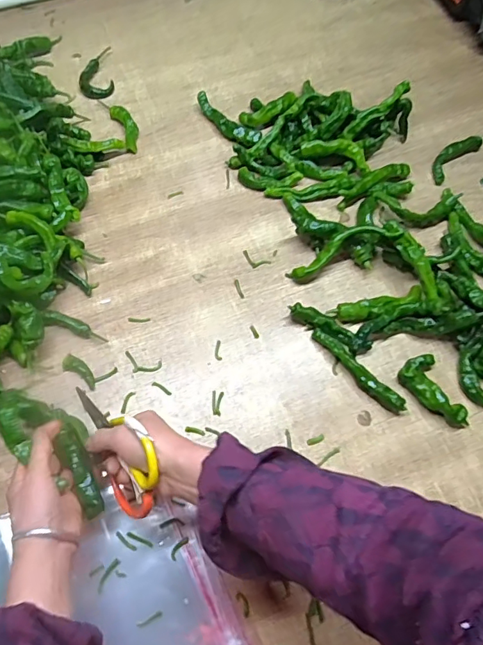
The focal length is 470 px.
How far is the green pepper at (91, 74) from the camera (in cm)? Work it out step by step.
Endpoints: (106, 47), (106, 98)
Actual size ≈ 8.8 cm
Apparent size = 98 - 47 = 51 px
Depth = focal length * actual size / apparent size = 470 * 8.8 / 51 = 81.1 cm
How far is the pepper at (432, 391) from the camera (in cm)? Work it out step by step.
Endpoints: (413, 357), (457, 428)
Actual size ≈ 10.0 cm
Apparent size = sqrt((457 - 413)^2 + (428 - 357)^2) = 84 px
Depth = focal length * actual size / apparent size = 470 * 10.0 / 84 = 56.0 cm
